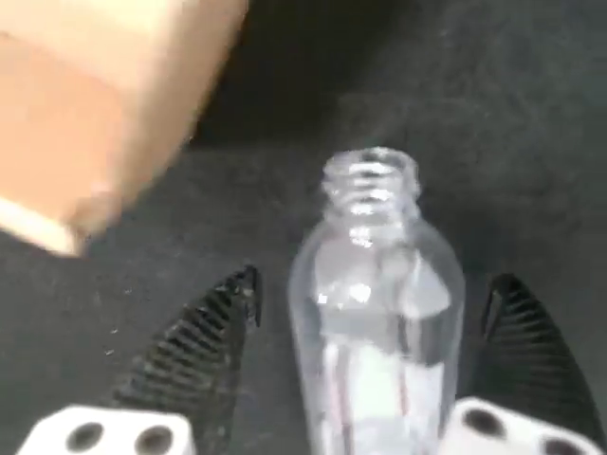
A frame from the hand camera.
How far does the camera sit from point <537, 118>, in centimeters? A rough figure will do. It's roughly 11 cm from the lens.
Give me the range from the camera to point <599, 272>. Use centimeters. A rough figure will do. The depth is 13 cm.
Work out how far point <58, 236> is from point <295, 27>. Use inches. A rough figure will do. My estimate is 3 in.
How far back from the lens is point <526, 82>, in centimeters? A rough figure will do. Estimated at 11 cm.
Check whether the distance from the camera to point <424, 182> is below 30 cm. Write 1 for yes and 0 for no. 1
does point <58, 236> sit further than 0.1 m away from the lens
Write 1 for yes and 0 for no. 0
